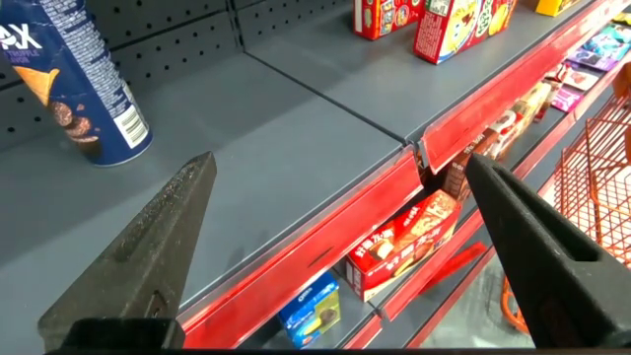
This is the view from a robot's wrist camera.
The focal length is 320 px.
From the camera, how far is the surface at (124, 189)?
28.5 centimetres
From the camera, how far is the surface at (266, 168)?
29.0 centimetres
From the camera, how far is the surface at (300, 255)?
24.2 centimetres
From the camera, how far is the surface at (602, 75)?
100.2 centimetres
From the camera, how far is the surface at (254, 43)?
45.6 centimetres
